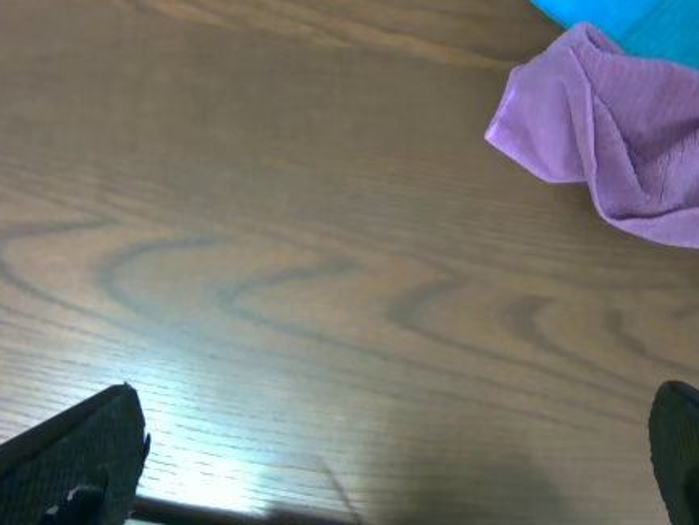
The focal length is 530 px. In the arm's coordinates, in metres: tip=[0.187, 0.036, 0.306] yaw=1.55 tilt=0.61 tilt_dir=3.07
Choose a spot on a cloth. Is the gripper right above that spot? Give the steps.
Cloth: pixel (682, 142)
Where the gripper would land: (375, 351)
Gap right in the picture ≈ 0.233 m
Gap up in the picture ≈ 0.160 m
Picture right, in the arm's axes = (cos(yaw), sin(yaw)) = (cos(1.55), sin(1.55)) = (0.021, 1.000)
Picture up, in the arm's axes = (-sin(yaw), cos(yaw)) = (-1.000, 0.021)
Move = gap right × picture right + gap up × picture up = 0.233 × (0.021, 1.000) + 0.160 × (-1.000, 0.021) = (-0.155, 0.236) m
Target = tip + move = (0.187, 0.036) + (-0.155, 0.236) = (0.032, 0.272) m
Length of the move = √((-0.155)² + 0.236²) = 0.282 m
Lined up (within 0.02 m)? 0.282 ≥ 0.02, so no
